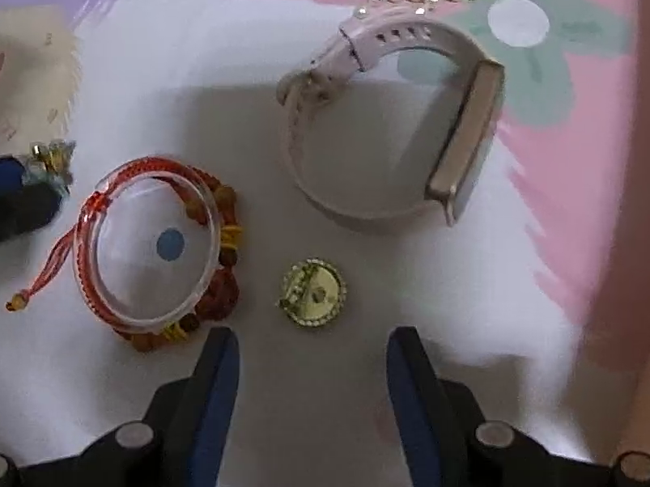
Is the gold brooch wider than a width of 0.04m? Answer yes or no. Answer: No
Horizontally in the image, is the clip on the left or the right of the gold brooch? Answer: Left
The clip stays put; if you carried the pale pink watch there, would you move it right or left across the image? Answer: Left
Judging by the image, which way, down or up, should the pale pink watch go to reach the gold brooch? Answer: Down
